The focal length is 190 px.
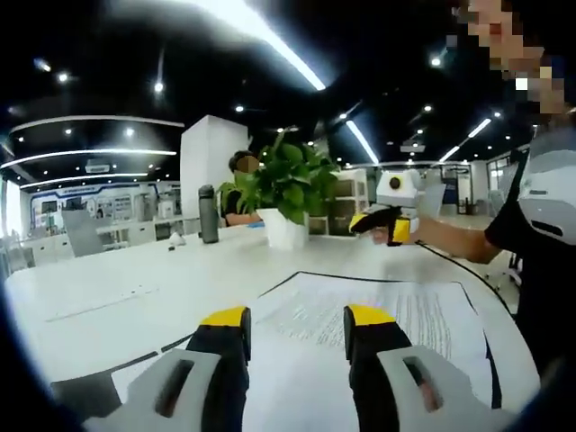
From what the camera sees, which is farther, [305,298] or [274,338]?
[305,298]

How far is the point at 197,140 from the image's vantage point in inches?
117.41

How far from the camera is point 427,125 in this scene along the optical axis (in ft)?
11.579

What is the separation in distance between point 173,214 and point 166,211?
171 mm

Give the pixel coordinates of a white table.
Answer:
[135,288]

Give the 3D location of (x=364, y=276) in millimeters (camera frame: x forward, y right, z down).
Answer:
(325, 131, 106)

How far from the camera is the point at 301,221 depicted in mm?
510

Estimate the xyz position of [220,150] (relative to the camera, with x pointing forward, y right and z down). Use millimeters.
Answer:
(3106, -1340, -1243)

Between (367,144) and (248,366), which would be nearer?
(248,366)

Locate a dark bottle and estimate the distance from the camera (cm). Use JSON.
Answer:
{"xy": [209, 214], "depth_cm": 69.8}

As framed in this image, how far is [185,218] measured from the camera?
8.940 ft

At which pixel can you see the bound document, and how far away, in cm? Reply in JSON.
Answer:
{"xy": [396, 310], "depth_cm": 20.0}

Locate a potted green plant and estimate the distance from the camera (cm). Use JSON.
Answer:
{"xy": [290, 184], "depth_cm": 47.8}

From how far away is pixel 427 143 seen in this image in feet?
14.455

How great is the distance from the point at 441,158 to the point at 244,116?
567.2 cm

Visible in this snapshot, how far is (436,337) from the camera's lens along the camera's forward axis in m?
0.129

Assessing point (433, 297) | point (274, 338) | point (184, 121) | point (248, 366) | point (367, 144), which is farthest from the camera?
point (367, 144)

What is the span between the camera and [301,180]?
0.443 meters

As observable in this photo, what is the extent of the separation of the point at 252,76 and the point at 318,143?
181.8 cm

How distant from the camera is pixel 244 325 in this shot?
8.3 centimetres

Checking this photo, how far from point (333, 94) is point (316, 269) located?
3.474 metres
